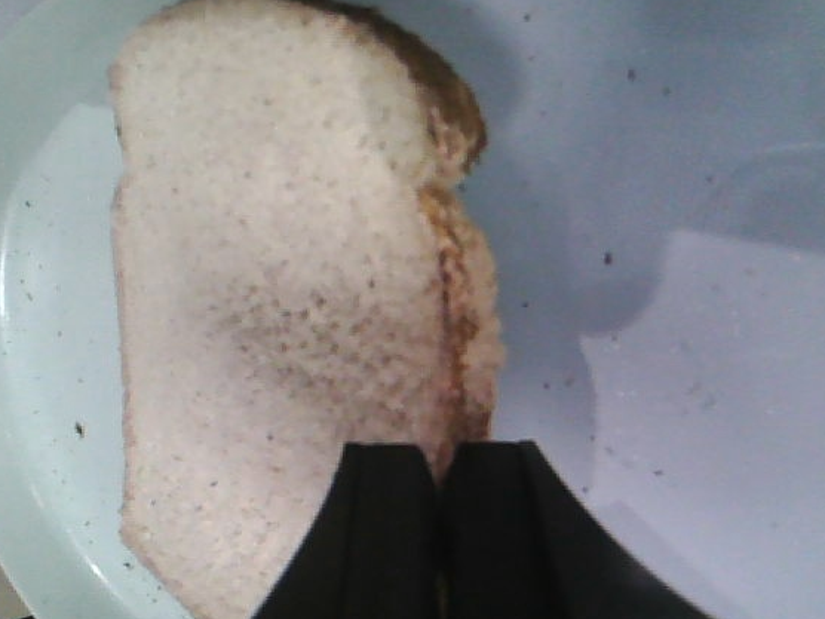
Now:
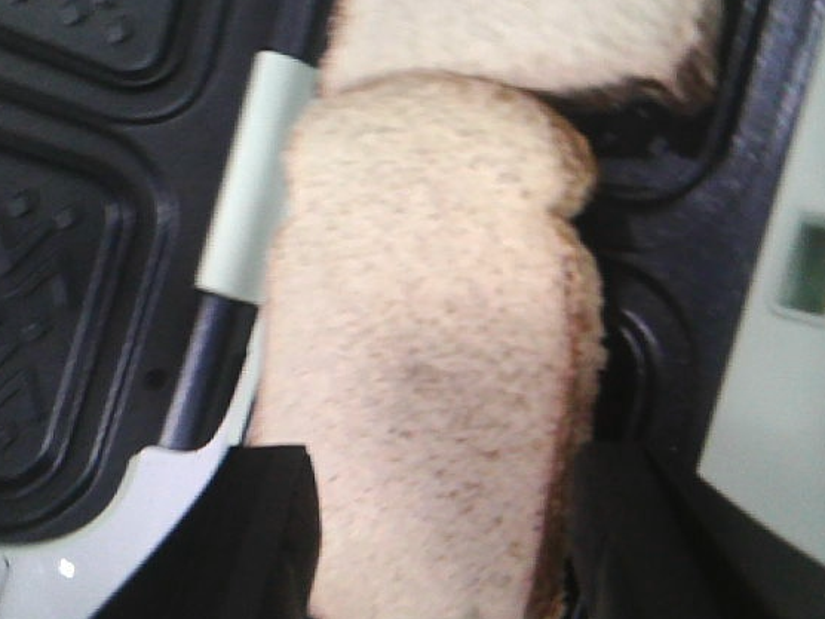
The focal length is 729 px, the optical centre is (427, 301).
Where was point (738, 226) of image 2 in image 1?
out of view
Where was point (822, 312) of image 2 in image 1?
out of view
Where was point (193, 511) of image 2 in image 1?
on the gripper
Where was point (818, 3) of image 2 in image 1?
out of view
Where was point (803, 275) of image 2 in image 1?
out of view
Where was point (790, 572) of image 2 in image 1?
on the gripper
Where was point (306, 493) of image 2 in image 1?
on the gripper
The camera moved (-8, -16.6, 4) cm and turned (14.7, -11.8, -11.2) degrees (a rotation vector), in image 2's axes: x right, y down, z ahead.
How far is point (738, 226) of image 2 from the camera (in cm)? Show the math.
Match in image 1: out of view, so can't triangulate
Depth ≈ 13.7 cm
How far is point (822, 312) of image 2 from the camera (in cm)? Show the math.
Match in image 1: out of view, so can't triangulate
Depth ≈ 12.5 cm
